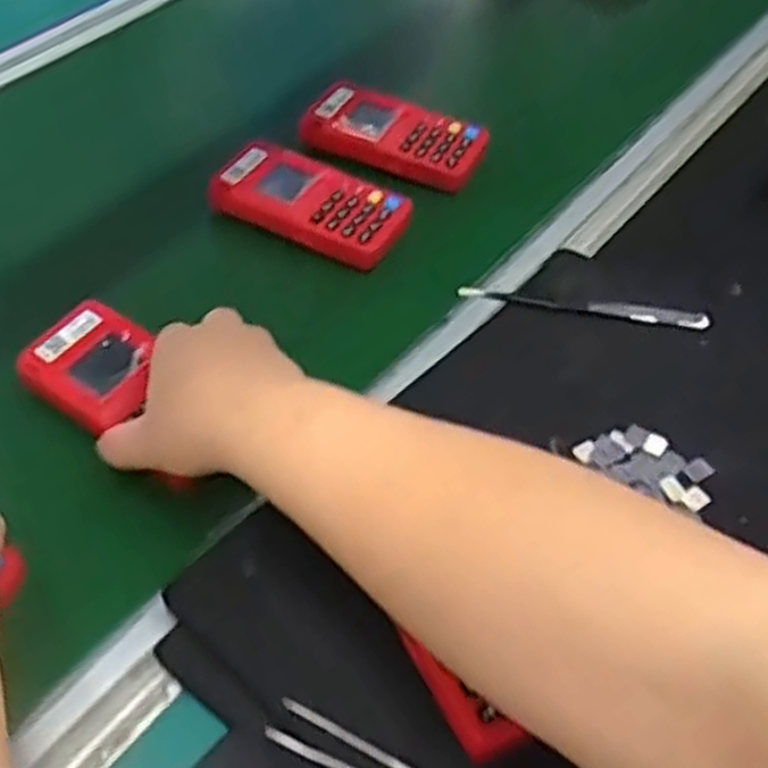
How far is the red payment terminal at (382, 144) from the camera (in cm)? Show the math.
Edges: (307, 108), (478, 164)
True size ≈ 12.6 cm
Apparent size = √((478 − 307)² + (164 − 108)²) = 180 px
Focal length ≈ 910 px
Distance = focal length × true size ÷ apparent size = 910 × 12.6 ÷ 180 = 63.7 cm
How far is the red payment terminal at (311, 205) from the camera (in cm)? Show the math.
Edges: (220, 168), (398, 240)
True size ≈ 12.3 cm
Apparent size = √((398 − 220)² + (240 − 168)²) = 192 px
Distance = focal length × true size ÷ apparent size = 910 × 12.3 ÷ 192 = 58.3 cm
